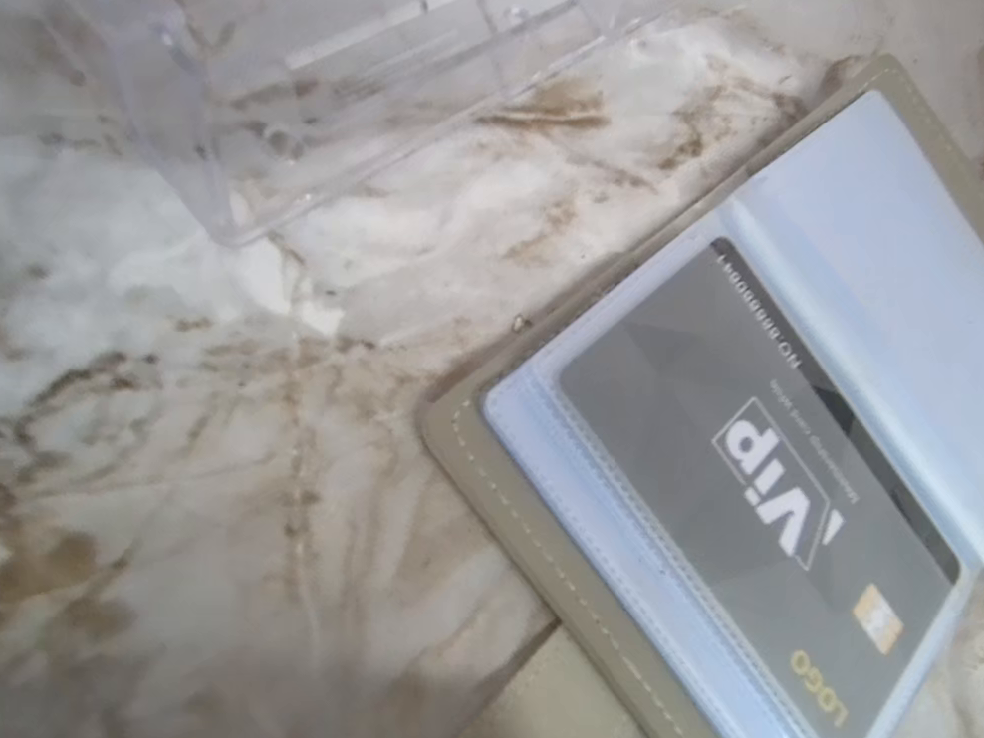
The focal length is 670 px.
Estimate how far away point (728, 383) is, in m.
0.14
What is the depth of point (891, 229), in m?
0.17
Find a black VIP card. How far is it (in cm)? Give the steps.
Pixel: (709, 403)
Edge pixels: (637, 304), (904, 670)
Span in the image = √((904 − 637)² + (670 − 304)²) = 453 px
Actual span ≈ 8.7 cm
Depth = focal length × actual span / span in the image = 670 × 8.7 / 453 = 12.9 cm
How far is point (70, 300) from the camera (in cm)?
9.8
